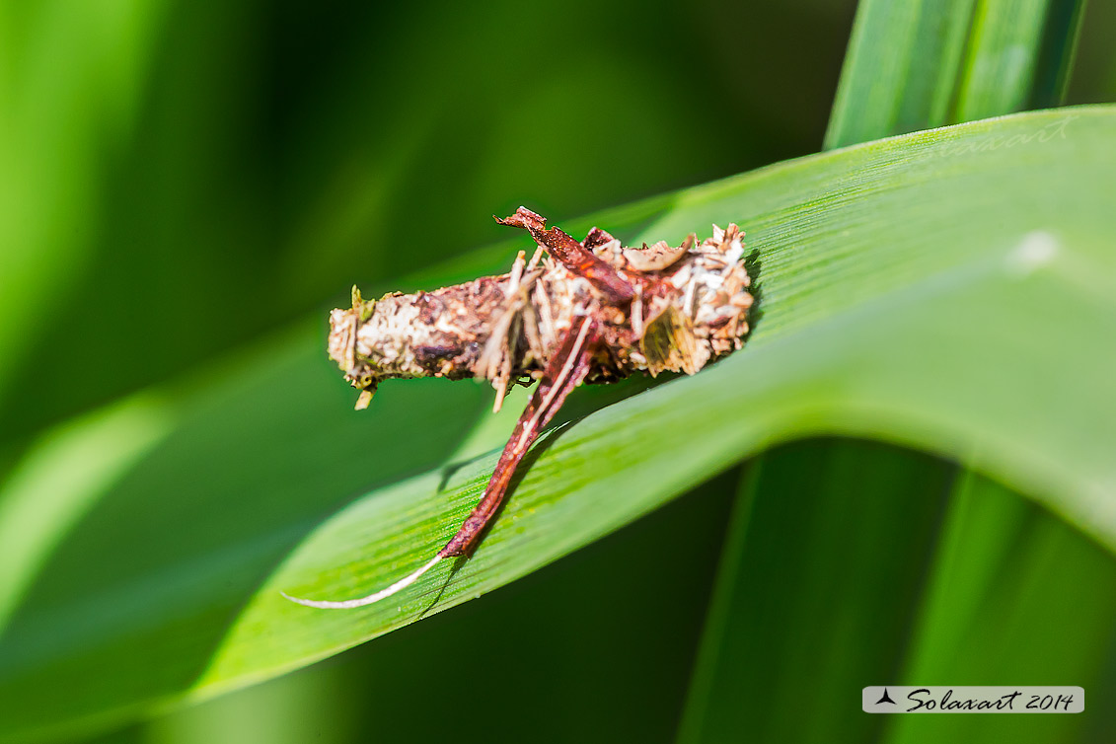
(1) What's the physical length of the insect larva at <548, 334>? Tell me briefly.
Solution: Approximately 1.8 centimeters.
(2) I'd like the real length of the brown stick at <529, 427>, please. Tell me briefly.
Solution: 1.2 centimeters or so.
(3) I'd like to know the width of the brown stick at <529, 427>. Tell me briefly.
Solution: About 0.1 centimeters across.
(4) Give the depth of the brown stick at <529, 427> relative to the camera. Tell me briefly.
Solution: 3.2 centimeters.
